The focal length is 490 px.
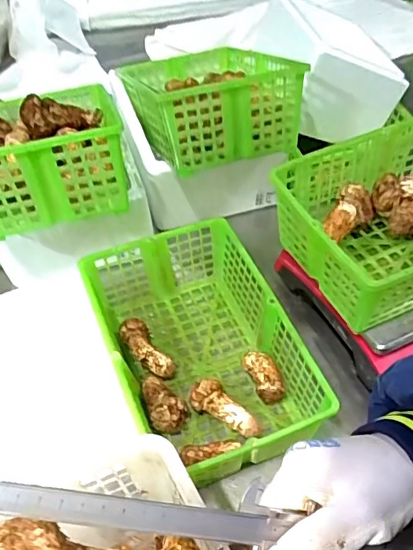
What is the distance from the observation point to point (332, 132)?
2.839 ft

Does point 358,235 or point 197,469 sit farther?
point 358,235

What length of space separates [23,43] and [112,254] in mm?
687

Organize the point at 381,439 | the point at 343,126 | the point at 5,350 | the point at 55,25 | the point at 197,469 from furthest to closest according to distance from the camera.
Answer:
the point at 55,25 → the point at 343,126 → the point at 5,350 → the point at 197,469 → the point at 381,439

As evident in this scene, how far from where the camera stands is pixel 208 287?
0.77 metres

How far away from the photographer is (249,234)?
0.88m

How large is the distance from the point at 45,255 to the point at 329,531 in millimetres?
616

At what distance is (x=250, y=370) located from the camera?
0.63 metres

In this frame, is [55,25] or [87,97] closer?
[87,97]

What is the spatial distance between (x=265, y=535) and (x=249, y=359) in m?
0.40

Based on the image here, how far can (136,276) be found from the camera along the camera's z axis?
2.395 ft

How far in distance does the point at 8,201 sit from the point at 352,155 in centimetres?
42.1

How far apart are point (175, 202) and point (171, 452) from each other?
0.48 metres

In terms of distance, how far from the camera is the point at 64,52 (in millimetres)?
1179

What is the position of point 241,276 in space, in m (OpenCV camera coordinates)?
(0.050, 0.010, 0.697)

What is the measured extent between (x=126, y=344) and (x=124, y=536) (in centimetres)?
26.0

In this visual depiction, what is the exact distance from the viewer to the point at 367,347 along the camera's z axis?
582mm

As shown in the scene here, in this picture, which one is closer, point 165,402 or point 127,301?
point 165,402

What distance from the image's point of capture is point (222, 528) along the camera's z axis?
0.23 metres

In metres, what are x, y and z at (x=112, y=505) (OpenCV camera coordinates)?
(-0.047, 0.115, 0.226)

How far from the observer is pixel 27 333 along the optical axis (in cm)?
64.9

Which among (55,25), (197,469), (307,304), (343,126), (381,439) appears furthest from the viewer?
(55,25)

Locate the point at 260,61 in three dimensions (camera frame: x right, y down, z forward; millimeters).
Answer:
(84, -302, 832)
